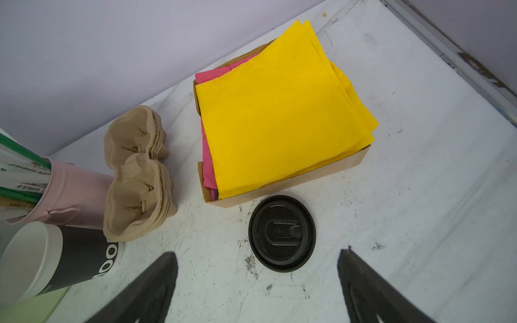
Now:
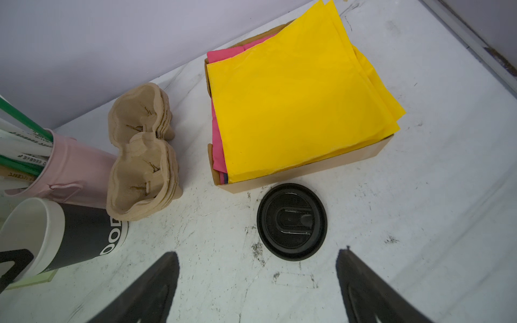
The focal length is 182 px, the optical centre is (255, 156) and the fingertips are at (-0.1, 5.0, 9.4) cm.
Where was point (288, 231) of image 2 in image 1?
[278, 243]
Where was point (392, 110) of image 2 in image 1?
[367, 122]
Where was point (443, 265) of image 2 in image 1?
[428, 269]
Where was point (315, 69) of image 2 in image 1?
[297, 84]
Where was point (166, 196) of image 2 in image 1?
[159, 215]
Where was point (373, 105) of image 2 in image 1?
[350, 118]
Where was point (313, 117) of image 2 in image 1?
[296, 131]
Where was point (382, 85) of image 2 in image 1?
[357, 98]
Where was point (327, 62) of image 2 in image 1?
[307, 77]
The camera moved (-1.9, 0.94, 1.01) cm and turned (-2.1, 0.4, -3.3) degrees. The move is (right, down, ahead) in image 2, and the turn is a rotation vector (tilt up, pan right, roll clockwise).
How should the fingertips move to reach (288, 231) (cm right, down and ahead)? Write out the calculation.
In image 1: (278, 243)
Lens distortion: small
Corrected for the turn = (278, 243) rotated by (2.1, -0.4, 3.3) degrees = (272, 236)
Shift in x = 272 - 288 = -16 px
Pixels from centre = 272 - 255 = 17 px
Depth = (focal length * move right - pixels from centre * move ahead) / shift = (182 * (-1.9) - 17 * 1.01) / (-16) = (-345.8 - 17.17) / (-16) = -362.97 / (-16) = 22.7 cm
Right of the camera: about 4.1 cm
Down from the camera: about 8.8 cm
Offset = (right, down, depth) - fingertips = (4.1, 8.8, 22.7) - (-0.1, 5.0, 9.4) = (4.2, 3.8, 13.3) cm
Is that point where the fingertips would close? no
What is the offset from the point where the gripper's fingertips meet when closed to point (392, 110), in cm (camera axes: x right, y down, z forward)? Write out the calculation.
In image 1: (367, 122)
Lens distortion: small
Corrected for the turn = (367, 122) rotated by (2.1, -0.4, 3.3) degrees = (368, 122)
Shift in x = 368 - 392 = -24 px
Pixels from centre = 368 - 255 = 113 px
Depth = (focal length * move right - pixels from centre * move ahead) / shift = (182 * (-1.9) - 113 * 1.01) / (-24) = (-345.8 - 114.13) / (-24) = -459.93 / (-24) = 19.2 cm
Right of the camera: about 14.5 cm
Down from the camera: about -4.6 cm
Offset = (right, down, depth) - fingertips = (14.5, -4.6, 19.2) - (-0.1, 5.0, 9.4) = (14.6, -9.6, 9.8) cm
Is that point where the fingertips would close? no
